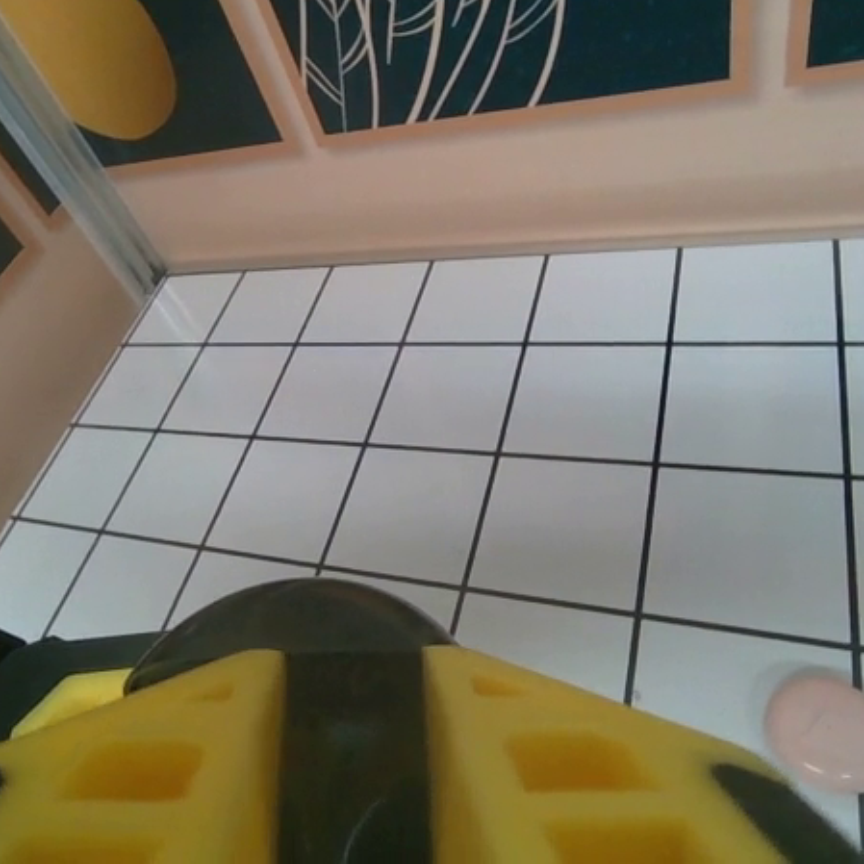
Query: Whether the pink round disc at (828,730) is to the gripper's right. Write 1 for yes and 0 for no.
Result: 1
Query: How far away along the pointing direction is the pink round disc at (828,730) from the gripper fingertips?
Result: 16.8cm.
